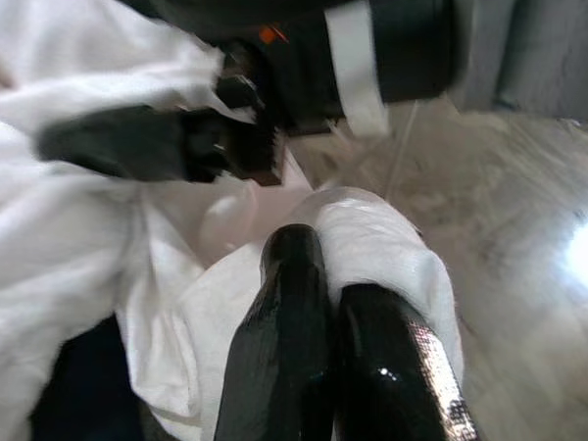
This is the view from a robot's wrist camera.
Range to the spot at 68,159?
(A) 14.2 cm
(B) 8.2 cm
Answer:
A
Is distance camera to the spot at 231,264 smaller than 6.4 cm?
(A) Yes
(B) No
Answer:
B
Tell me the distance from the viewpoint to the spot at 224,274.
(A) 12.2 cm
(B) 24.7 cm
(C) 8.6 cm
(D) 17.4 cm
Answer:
A
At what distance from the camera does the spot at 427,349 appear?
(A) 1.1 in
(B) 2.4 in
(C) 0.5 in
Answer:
B
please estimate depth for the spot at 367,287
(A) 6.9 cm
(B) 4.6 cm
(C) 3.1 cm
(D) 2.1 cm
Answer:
A
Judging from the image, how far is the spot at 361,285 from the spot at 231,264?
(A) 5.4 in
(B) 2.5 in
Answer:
B
